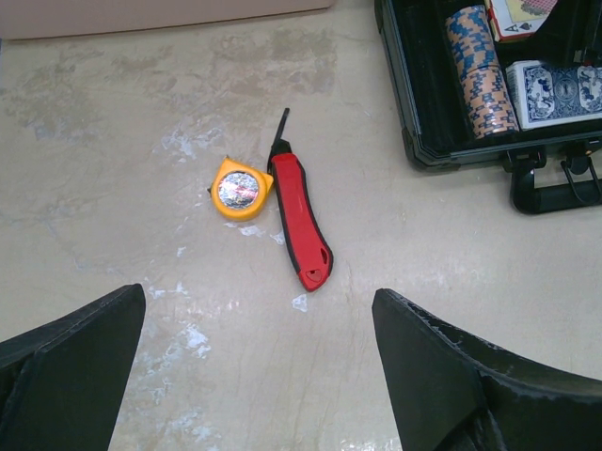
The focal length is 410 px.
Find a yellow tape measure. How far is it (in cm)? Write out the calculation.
Position in the image: (241, 185)
Endpoints: (213, 181), (263, 202)
Apparent span = √((263 − 213)² + (202 − 181)²) = 54 px
Real span ≈ 5.6 cm
Depth = focal length × real span / apparent span = 410 × 5.6 / 54 = 42.5 cm
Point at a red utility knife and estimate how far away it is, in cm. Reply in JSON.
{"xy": [309, 254], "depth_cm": 39.4}
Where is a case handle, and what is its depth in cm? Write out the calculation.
Position in the image: (597, 192)
Endpoints: (587, 142), (597, 204)
Apparent span = √((597 − 587)² + (204 − 142)²) = 63 px
Real span ≈ 6.3 cm
Depth = focal length × real span / apparent span = 410 × 6.3 / 63 = 41.0 cm
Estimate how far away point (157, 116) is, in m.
0.45
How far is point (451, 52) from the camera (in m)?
0.42
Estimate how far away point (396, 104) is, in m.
0.44
